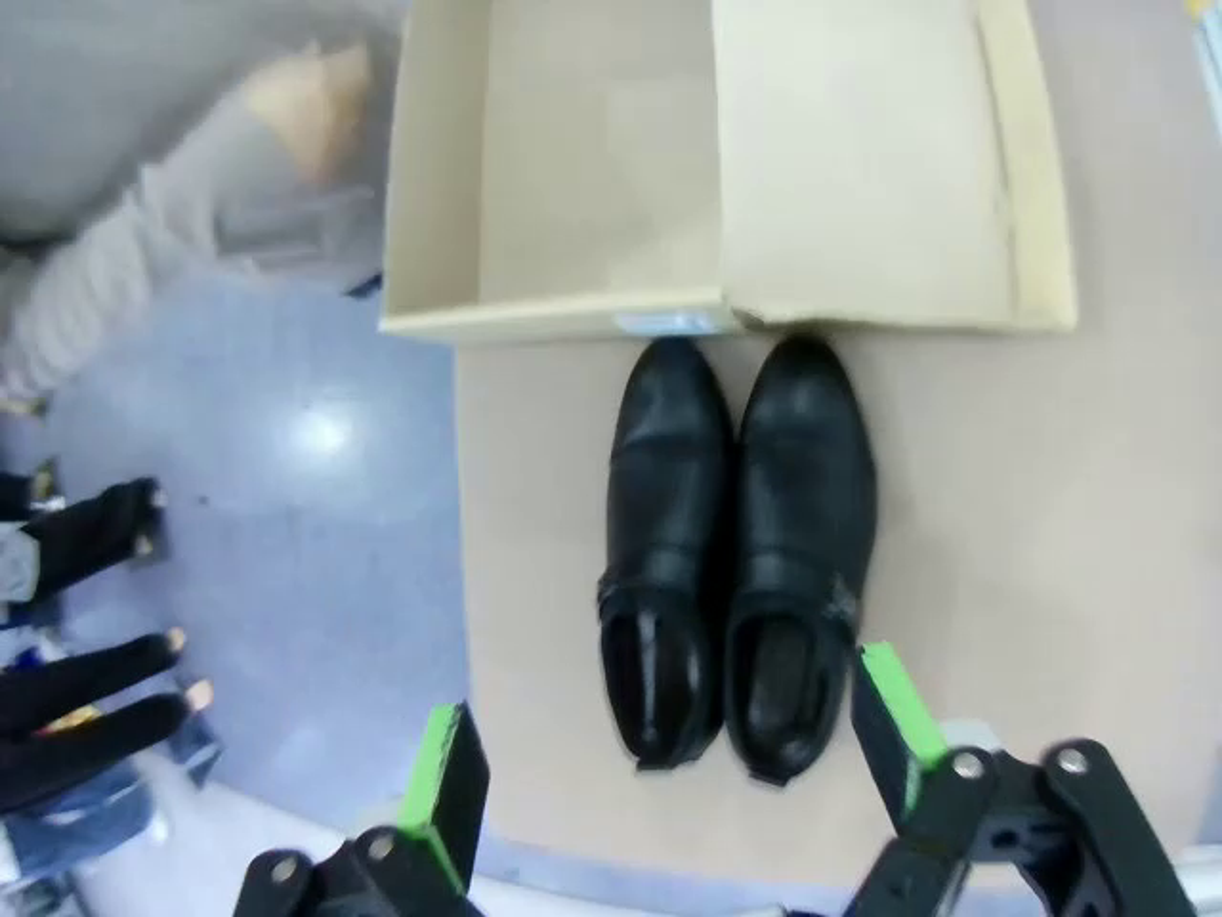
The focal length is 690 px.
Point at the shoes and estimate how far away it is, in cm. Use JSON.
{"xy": [795, 516], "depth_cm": 38.5}
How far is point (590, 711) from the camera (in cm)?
50.3
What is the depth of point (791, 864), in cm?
46.5
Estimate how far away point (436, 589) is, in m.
1.568
